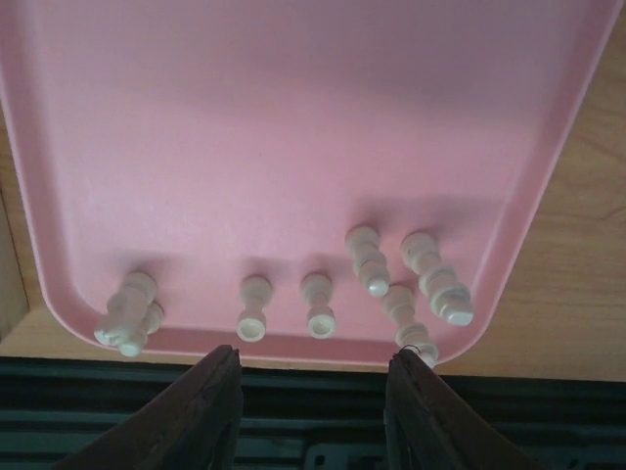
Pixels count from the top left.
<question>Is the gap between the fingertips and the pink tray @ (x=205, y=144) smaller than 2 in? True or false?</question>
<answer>false</answer>
